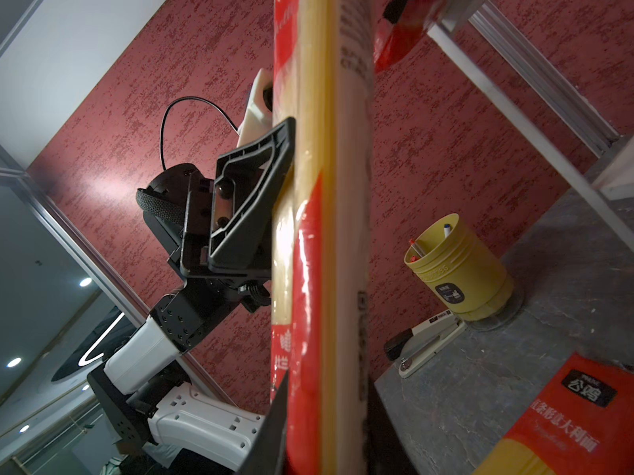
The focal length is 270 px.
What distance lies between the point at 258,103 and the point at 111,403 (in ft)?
1.35

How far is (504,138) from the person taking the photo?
23.51 inches

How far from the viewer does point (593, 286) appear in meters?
0.34

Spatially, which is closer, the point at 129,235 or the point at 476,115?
the point at 476,115

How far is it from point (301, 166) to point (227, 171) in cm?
10.7

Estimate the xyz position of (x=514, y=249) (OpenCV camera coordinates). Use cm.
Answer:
(39.3, 2.2, 52.5)

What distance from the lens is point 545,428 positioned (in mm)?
243

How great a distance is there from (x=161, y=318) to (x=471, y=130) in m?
0.68

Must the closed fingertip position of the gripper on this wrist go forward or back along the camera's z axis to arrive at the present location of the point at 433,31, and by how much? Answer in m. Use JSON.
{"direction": "forward", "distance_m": 0.111}

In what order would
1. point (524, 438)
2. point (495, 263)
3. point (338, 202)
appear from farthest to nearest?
point (495, 263) > point (524, 438) > point (338, 202)

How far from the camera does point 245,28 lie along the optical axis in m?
0.62

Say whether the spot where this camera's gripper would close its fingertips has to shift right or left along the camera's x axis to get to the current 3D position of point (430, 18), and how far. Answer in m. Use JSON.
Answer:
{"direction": "right", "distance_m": 0.069}

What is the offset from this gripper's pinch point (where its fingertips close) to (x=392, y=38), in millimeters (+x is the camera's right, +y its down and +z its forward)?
(49, -169, 74)

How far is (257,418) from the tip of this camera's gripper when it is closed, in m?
0.35

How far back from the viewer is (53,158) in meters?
0.68

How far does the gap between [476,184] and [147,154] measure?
0.78m

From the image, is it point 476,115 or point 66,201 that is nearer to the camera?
point 476,115

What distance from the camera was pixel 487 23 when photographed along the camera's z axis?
1.858 ft

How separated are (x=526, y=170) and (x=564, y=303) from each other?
36.5 centimetres

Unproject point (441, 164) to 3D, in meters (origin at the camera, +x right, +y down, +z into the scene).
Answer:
(0.288, -0.159, 0.608)

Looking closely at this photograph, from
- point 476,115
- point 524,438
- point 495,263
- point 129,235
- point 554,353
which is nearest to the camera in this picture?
point 524,438

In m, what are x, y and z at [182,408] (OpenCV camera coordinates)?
(-0.186, 0.221, 0.378)

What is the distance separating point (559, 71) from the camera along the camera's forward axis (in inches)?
21.73

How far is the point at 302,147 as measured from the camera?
62 millimetres

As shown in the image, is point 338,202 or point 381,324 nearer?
point 338,202

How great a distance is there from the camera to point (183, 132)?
64.7cm

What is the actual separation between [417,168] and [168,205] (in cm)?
53.7
